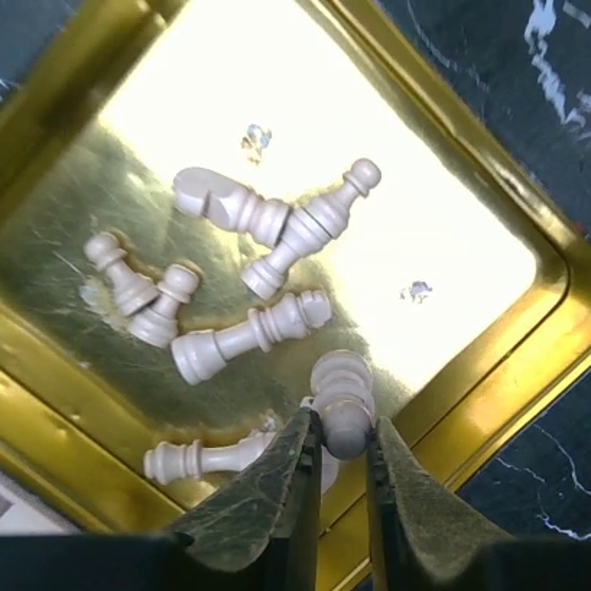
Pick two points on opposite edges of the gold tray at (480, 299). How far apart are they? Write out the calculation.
Actual size ≈ 16.9 cm
Opposite edges: (11, 97), (467, 477)
Size in the image = √((467 - 11)² + (477 - 97)²) = 594 px
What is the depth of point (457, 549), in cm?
7.2
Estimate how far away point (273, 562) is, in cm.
6.3
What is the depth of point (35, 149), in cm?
20.2
